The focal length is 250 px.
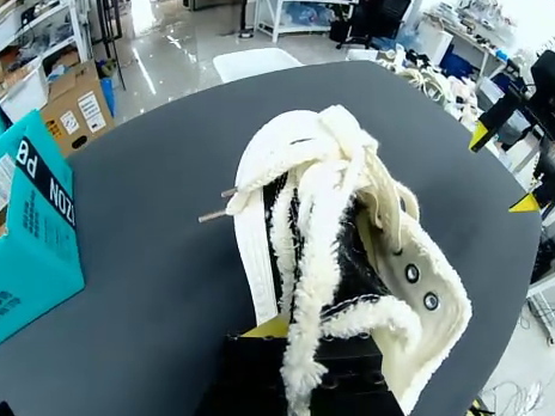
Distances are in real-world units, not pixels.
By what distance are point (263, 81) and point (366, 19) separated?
308.4 centimetres

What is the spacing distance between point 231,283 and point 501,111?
0.364 meters

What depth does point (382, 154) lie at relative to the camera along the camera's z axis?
0.392 m

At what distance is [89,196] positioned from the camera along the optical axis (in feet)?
1.023

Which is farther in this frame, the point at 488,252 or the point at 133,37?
the point at 133,37

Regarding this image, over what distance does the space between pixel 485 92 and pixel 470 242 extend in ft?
4.331

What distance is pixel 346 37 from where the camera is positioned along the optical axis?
8.924 feet

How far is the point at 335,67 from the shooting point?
57.7 cm

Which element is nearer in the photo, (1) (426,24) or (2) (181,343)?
(2) (181,343)

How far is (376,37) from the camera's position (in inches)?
99.13

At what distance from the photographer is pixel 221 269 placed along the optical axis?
10.62 inches

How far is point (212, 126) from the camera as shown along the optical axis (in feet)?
1.319

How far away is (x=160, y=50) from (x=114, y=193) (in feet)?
10.046

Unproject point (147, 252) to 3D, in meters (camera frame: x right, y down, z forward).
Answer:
(-0.157, 0.051, 0.273)

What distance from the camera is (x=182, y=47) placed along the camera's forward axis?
8.009ft

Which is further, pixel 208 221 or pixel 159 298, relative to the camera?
pixel 208 221

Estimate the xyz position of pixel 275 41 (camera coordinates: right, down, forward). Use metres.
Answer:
(-0.066, -1.999, 2.555)
